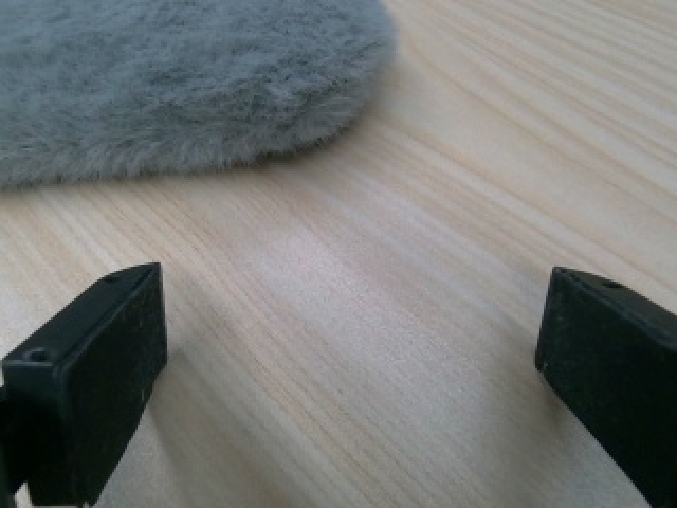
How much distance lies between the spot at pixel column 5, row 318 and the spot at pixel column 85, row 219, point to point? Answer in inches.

1.2 inches

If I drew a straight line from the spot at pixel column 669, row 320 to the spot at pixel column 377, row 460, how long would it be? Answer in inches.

2.3 inches

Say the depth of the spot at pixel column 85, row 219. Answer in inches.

4.6 inches

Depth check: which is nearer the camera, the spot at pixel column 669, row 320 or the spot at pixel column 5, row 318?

The spot at pixel column 669, row 320

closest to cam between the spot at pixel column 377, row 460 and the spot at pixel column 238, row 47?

The spot at pixel column 377, row 460

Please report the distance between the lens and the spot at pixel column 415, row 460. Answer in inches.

3.8 inches

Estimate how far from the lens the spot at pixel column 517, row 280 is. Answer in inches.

4.6 inches

